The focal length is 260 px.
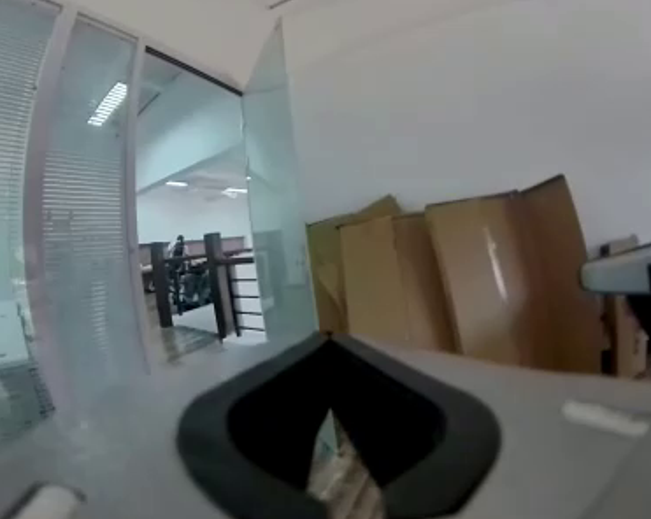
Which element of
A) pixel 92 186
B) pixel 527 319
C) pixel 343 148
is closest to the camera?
pixel 92 186

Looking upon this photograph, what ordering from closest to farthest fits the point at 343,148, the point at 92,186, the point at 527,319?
1. the point at 92,186
2. the point at 527,319
3. the point at 343,148

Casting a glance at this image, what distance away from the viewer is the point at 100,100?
2.665 ft

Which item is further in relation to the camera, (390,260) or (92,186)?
(390,260)

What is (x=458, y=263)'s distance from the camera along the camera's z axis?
1.175 m

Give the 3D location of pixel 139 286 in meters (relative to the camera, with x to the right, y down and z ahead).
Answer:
(-0.819, 0.152, 1.045)

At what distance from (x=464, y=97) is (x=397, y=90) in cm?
43.3

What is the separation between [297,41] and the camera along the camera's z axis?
1742mm

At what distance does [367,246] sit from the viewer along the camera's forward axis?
137.3 cm

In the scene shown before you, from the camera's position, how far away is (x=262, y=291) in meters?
1.804

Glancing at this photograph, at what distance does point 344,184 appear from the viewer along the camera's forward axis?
65.75 inches

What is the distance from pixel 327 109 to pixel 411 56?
0.699 m

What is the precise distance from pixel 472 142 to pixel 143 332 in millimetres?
1968

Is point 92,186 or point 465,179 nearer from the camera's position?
point 92,186

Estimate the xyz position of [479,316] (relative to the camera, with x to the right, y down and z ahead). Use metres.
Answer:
(0.702, 0.282, 1.146)

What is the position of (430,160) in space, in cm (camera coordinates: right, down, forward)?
(63.5, -57.0, 143.9)

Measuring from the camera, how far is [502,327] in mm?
1144

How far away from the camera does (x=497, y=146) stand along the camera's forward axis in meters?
1.275

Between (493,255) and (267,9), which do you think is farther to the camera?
(267,9)

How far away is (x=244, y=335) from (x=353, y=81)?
247.4cm

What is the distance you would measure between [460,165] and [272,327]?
155.3 centimetres

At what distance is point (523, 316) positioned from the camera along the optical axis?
118.1cm

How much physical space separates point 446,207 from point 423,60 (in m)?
1.061
